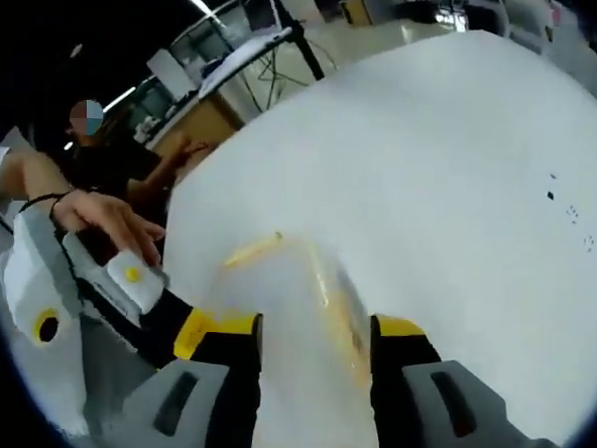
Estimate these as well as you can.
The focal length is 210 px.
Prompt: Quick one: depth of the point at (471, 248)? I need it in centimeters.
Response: The depth is 14.7 cm.

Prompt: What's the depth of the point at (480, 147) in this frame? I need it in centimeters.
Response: Maybe 17.7 cm.

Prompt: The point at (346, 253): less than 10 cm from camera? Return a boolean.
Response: false

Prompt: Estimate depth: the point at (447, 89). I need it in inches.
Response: It's 9.5 in away.

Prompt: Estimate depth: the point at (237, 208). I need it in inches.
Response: Close to 12.7 in.

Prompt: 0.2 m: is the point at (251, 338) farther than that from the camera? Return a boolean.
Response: false

